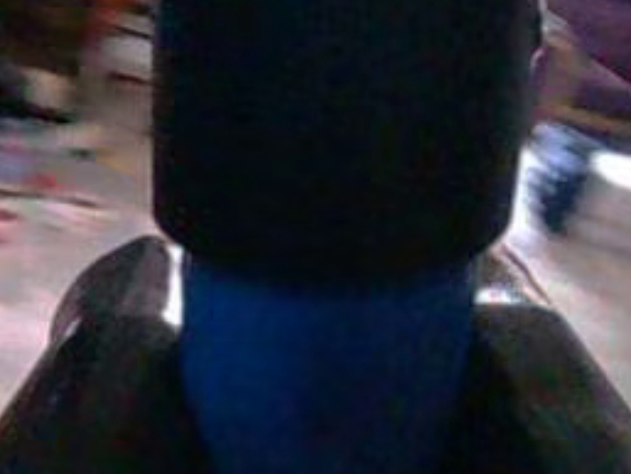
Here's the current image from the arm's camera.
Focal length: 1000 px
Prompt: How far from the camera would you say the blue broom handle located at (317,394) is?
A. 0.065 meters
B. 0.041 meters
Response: A

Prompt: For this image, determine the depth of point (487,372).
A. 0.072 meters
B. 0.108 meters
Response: A

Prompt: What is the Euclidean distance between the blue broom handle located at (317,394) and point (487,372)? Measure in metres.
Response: 0.014 meters

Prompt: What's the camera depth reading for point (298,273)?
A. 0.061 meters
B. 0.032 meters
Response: A

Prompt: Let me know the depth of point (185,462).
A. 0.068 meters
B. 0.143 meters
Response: A

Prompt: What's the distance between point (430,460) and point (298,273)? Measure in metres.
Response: 0.020 meters

